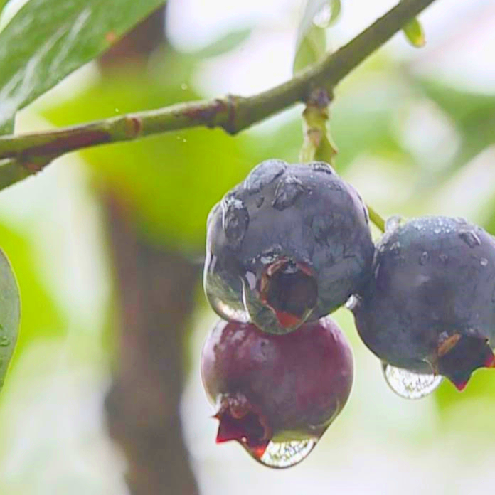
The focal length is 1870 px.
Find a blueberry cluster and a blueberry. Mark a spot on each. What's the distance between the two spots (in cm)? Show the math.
Blueberry cluster: pixel (326, 271), depth ≈ 16.1 cm
Blueberry: pixel (437, 299), depth ≈ 16.4 cm
Offset across the image ≈ 1.0 cm
Depth offset = 16.4 - 16.1 = 0.3 cm
Distance = sqrt(offset across the image^2 + depth offset^2) = sqrt(1.0^2 + 0.3^2) = 1.0 cm
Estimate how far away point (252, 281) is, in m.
0.161
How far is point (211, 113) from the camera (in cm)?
17.2
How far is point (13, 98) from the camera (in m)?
0.186
